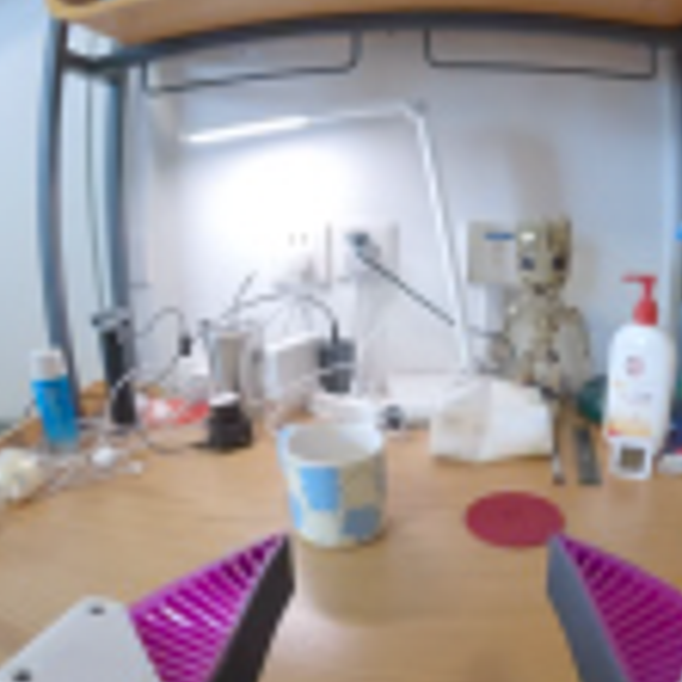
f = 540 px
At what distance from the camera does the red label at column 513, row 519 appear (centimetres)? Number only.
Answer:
43.0
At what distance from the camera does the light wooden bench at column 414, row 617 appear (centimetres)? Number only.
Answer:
32.9
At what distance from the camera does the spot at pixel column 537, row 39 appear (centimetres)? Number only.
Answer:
62.5
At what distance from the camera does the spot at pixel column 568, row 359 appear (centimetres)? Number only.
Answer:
71.3
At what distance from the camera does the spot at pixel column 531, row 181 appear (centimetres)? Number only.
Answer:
68.4
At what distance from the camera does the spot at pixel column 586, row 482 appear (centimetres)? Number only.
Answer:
47.5
